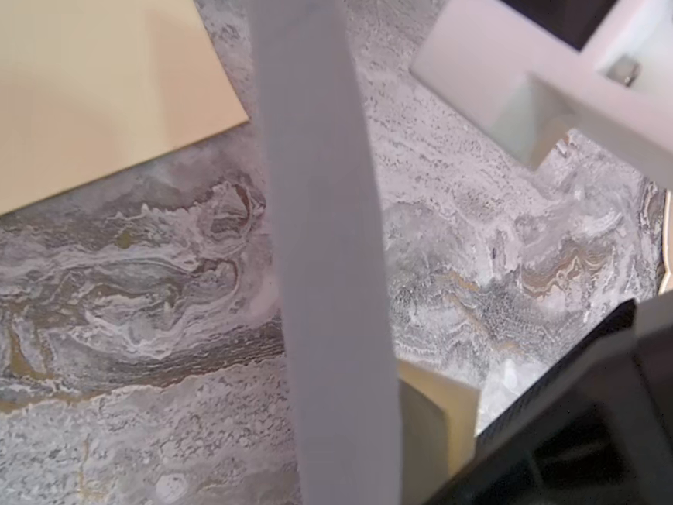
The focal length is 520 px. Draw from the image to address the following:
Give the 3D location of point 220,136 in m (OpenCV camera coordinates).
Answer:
(-0.043, -0.040, 0.209)

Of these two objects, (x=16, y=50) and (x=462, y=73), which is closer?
(x=462, y=73)

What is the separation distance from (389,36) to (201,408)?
174 mm

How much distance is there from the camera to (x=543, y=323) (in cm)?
28.6

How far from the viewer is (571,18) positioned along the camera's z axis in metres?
0.096

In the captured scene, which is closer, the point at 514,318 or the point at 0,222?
the point at 0,222

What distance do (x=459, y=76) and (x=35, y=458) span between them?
16.5 centimetres

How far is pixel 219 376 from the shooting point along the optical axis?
0.198 metres

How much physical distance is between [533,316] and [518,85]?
20.7cm

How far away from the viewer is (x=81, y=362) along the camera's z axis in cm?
17.8

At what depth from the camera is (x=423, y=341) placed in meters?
0.244

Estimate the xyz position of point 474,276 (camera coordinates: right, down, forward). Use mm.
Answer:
(71, 13, 263)

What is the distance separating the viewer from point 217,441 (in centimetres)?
19.5

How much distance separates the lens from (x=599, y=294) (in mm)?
312

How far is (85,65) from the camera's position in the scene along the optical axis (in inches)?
7.44

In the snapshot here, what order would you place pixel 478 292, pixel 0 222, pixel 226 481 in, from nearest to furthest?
pixel 0 222 < pixel 226 481 < pixel 478 292

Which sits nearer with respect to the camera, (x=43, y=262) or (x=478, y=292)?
(x=43, y=262)

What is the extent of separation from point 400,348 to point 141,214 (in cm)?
12.0

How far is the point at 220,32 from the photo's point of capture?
0.700 ft

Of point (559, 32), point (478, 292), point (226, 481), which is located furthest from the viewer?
point (478, 292)

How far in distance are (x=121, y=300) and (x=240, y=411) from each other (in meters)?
0.057

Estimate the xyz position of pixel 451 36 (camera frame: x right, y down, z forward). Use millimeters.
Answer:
(23, -40, 109)

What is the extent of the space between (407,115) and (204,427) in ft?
0.517
